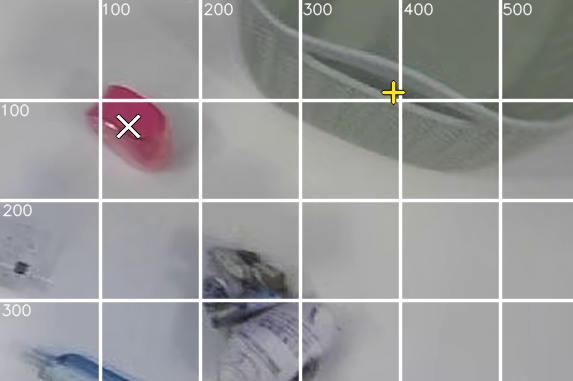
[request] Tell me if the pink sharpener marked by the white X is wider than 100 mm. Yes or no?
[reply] No
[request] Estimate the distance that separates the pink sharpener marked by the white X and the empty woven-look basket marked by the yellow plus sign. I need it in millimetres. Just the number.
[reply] 109
